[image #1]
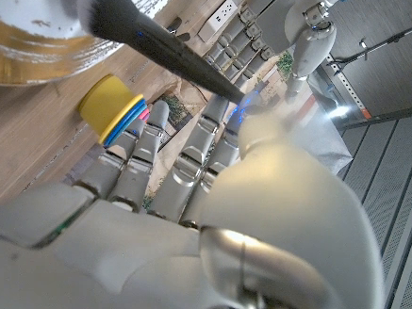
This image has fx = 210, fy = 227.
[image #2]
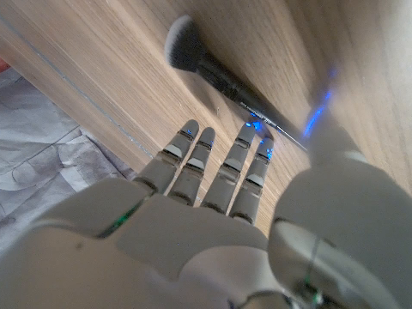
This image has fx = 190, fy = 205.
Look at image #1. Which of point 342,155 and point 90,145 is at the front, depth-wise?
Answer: point 90,145
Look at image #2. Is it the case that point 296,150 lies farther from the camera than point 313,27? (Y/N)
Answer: Y.
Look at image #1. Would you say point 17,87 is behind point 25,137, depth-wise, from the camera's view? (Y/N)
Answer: N.
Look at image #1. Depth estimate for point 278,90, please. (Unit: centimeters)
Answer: 93.0
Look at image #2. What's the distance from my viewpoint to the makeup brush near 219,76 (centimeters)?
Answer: 14.8
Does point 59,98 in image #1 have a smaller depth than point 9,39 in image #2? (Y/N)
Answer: Y.
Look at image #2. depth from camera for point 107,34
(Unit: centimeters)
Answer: 21.1
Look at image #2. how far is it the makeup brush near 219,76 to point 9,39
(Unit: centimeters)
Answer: 45.8
